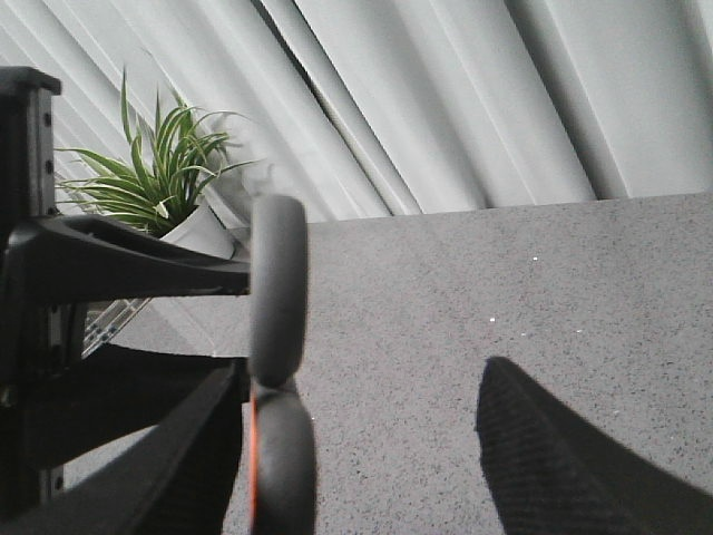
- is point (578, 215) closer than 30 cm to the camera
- no
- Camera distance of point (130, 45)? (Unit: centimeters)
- about 93.2 cm
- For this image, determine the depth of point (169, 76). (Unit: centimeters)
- about 93.3 cm
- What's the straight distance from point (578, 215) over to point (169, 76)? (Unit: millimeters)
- about 698 mm
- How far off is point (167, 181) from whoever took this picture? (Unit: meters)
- about 1.046 m
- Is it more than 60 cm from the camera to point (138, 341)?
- yes
